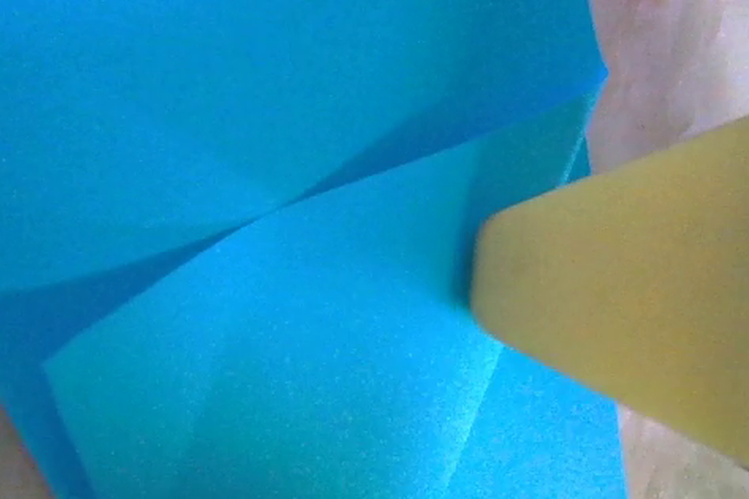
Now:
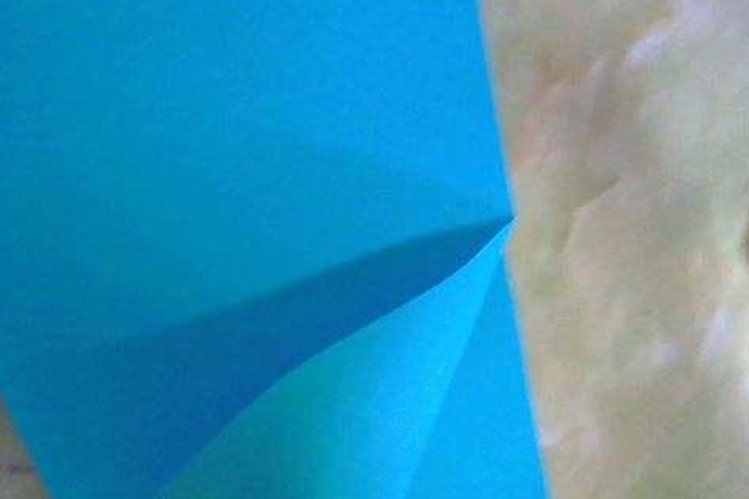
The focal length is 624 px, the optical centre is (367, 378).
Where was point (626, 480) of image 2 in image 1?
[680, 462]
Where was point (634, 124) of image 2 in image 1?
[709, 58]
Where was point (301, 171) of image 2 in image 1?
[383, 98]
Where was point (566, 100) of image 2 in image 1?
[651, 24]
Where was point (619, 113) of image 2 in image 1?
[698, 44]
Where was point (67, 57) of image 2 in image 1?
out of view
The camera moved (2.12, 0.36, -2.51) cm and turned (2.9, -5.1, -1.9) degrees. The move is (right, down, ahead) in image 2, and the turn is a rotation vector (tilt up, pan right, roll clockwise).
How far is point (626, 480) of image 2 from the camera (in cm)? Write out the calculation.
Same point in image 1: (680, 462)
Lens distortion: small
With the camera's turn undone = (680, 462) rotated by (-2.9, 5.1, 1.9) degrees = (752, 512)
Disparity in x = 752 - 626 = 126 px
Pixels from centre = 752 - 367 = 385 px
Depth = (focal length · move right - pixels from centre · move ahead) / disparity = (624 · 2.12 - 385 · (-2.51)) / 126 = (1322.88 - (-966.35)) / 126 = 2289.23 / 126 = 18.2 cm
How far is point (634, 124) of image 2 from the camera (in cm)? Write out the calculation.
Same point in image 1: (709, 58)
Lens distortion: small
With the camera's turn undone = (709, 58) rotated by (-2.9, 5.1, 1.9) degrees = (786, 93)
Disparity in x = 786 - 634 = 152 px
Pixels from centre = 786 - 367 = 419 px
Depth = (focal length · move right - pixels from centre · move ahead) / disparity = (624 · 2.12 - 419 · (-2.51)) / 152 = (1322.88 - (-1051.69)) / 152 = 2374.57 / 152 = 15.6 cm
